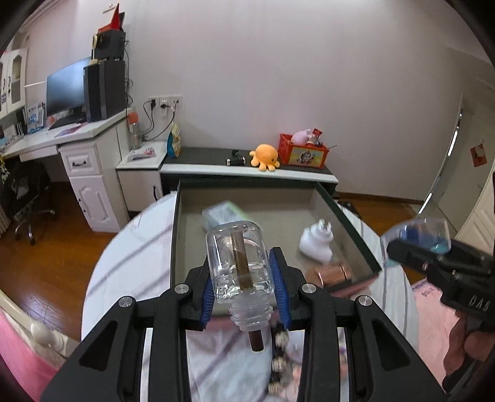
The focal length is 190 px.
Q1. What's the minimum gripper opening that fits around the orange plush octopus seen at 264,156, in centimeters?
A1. 17.6

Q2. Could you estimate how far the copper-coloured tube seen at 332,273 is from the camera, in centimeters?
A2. 21.5

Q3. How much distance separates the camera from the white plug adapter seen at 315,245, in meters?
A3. 0.269

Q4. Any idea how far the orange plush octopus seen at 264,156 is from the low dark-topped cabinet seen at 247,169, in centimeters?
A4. 13.7

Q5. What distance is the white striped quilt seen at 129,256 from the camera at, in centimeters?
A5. 24.6

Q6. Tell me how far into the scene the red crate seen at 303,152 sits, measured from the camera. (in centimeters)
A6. 123.5

